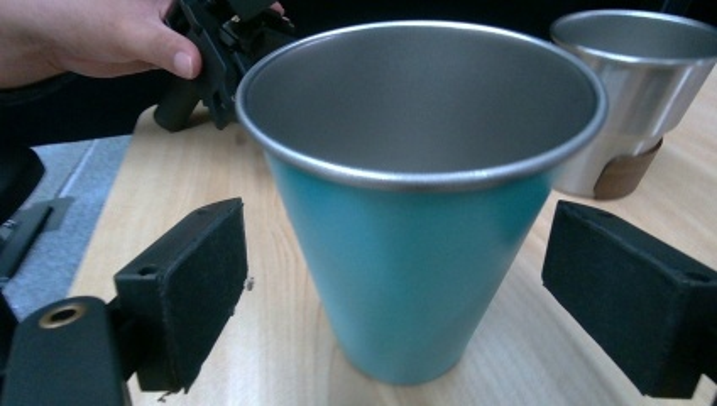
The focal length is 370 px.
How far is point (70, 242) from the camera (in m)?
1.111
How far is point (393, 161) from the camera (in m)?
0.145
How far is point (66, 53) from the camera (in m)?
0.234
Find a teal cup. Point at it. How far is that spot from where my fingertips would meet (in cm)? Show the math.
Where the fingertips would meet: at (386, 224), depth ~ 11.2 cm
Teal cup: at (420, 120), depth ~ 13.8 cm
Forward = object depth - fingertip depth = 13.8 - 11.2 = 2.6 cm
Right of the fingertips ~ 1.4 cm
Down from the fingertips ~ -3.7 cm
Distance = sqrt(forward**2 + right**2 + down**2) = sqrt(2.6**2 + 1.4**2 + (-3.7)**2) = 4.7 cm
